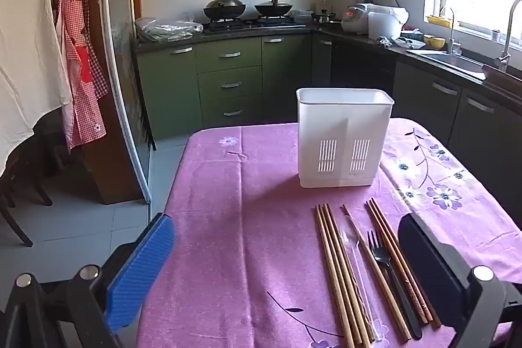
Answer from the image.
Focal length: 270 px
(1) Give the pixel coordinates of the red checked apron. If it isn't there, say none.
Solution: (77, 64)
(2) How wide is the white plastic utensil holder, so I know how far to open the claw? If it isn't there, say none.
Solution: approx. 139 millimeters
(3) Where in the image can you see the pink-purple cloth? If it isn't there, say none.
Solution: (270, 248)
